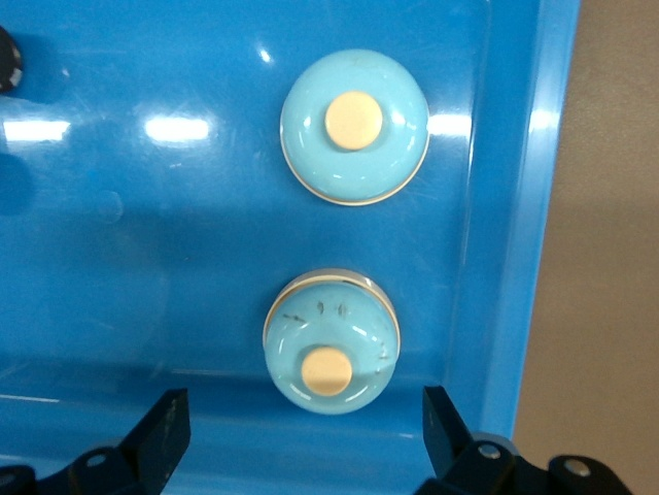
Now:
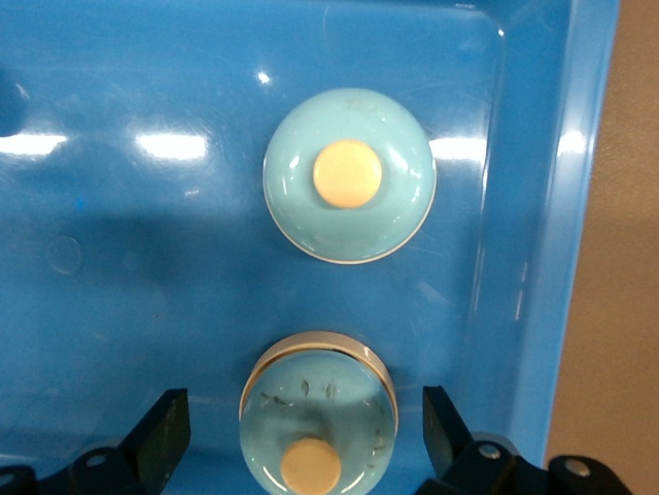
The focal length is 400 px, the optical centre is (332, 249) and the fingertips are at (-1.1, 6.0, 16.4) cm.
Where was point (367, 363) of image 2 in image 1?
[371, 291]
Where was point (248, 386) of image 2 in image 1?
[270, 314]
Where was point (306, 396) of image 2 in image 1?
[321, 314]
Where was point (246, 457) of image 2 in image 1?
[271, 370]
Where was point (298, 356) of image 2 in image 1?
[312, 286]
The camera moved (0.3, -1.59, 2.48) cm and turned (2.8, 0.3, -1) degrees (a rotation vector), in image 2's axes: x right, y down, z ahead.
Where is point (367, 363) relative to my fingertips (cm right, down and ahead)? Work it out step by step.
In image 1: (371, 291)
Lens distortion: small
With the camera's turn undone = (371, 291) rotated by (-2.8, -0.3, 1) degrees = (368, 312)
Parallax in y = 312 - 363 = -51 px
Pixels from centre = 312 - 249 = 63 px
Depth = (focal length * move down - pixels from centre * move ahead) / parallax = (400 * (-1.59) - 63 * 2.48) / (-51) = (-636 - 156.24) / (-51) = -792.24 / (-51) = 15.5 cm
Right of the camera = (x - centre x) * depth / focal length = (367 - 332) * 15.5 / 400 = 1.4 cm
Down from the camera = (y - centre y) * depth / focal length = (363 - 249) * 15.5 / 400 = 4.4 cm
Offset = (right, down, depth) - fingertips = (1.4, 4.4, 15.5) - (-1.1, 6.0, 16.4) = (2.5, -1.6, -0.9) cm
Between the fingers? maybe
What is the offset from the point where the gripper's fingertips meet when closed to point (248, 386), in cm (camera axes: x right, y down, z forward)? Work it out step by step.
In image 1: (270, 314)
Lens distortion: small
With the camera's turn undone = (270, 314) rotated by (-2.8, -0.3, 1) degrees = (266, 333)
Parallax in y = 333 - 386 = -53 px
Pixels from centre = 333 - 249 = 84 px
Depth = (focal length * move down - pixels from centre * move ahead) / parallax = (400 * (-1.59) - 84 * 2.48) / (-53) = (-636 - 208.32) / (-53) = -844.32 / (-53) = 15.9 cm
Right of the camera = (x - centre x) * depth / focal length = (248 - 332) * 15.9 / 400 = -3.3 cm
Down from the camera = (y - centre y) * depth / focal length = (386 - 249) * 15.9 / 400 = 5.4 cm
Offset = (right, down, depth) - fingertips = (-3.3, 5.4, 15.9) - (-1.1, 6.0, 16.4) = (-2.2, -0.6, -0.5) cm
Between the fingers? maybe
